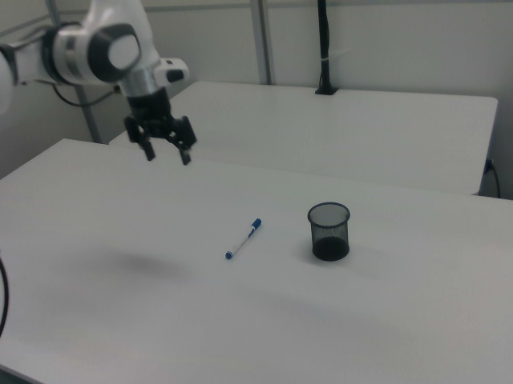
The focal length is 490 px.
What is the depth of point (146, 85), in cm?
87.8
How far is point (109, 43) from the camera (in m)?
0.76
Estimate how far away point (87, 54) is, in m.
0.75
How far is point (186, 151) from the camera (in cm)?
97.4
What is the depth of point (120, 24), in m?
0.79
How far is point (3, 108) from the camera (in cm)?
61.5
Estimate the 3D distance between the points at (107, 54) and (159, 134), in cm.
22.5
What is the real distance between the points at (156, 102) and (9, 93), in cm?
32.6
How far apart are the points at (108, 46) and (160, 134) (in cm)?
23.2
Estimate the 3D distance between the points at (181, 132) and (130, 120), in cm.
12.3
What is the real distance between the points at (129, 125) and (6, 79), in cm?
38.9
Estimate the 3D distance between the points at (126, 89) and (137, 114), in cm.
5.7
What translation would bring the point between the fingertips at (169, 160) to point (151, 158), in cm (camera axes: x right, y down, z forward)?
-4.0, -0.6, 1.6
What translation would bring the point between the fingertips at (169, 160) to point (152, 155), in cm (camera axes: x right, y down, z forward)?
-3.9, -1.1, 1.7
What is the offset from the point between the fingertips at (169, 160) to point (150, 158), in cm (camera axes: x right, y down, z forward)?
-4.3, -0.4, 1.1
